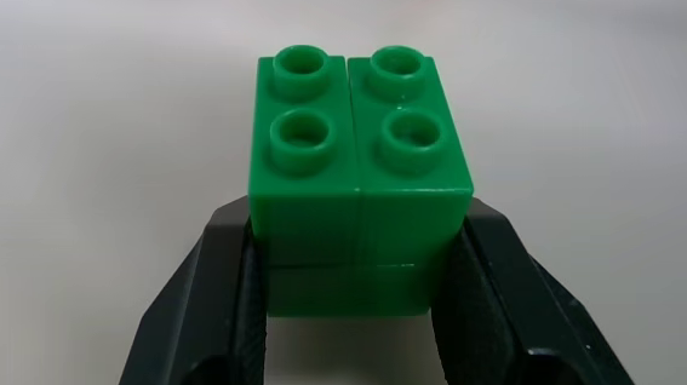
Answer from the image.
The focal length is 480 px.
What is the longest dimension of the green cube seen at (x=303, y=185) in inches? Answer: 1.6 inches.
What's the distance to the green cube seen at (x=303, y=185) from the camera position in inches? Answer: 2.8 inches.
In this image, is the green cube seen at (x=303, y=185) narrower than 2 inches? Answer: Yes.
